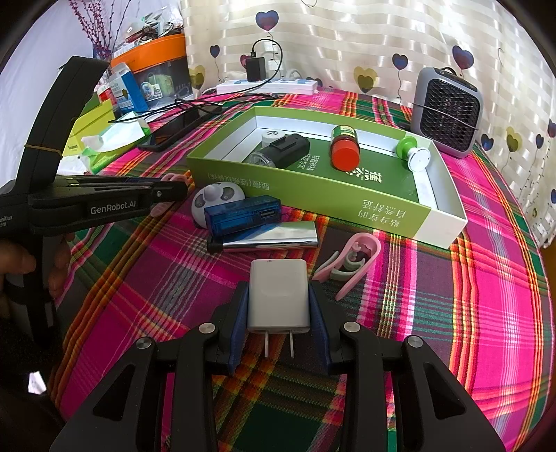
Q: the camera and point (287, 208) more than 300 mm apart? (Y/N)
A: N
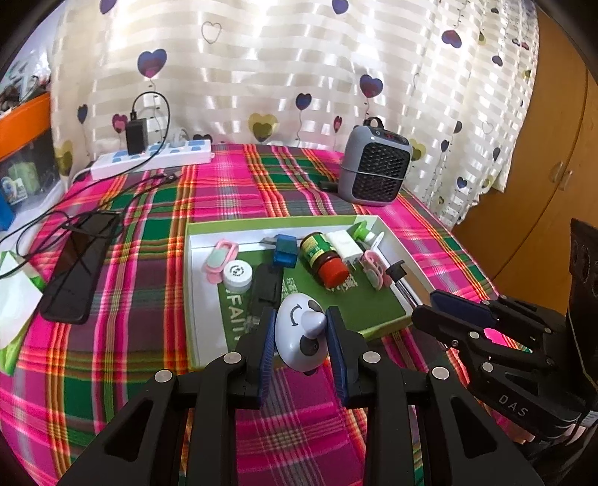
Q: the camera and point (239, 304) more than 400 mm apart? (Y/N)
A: N
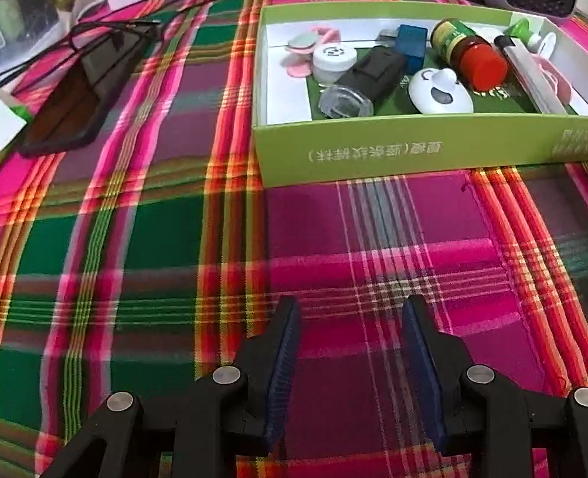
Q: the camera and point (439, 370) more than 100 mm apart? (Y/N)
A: N
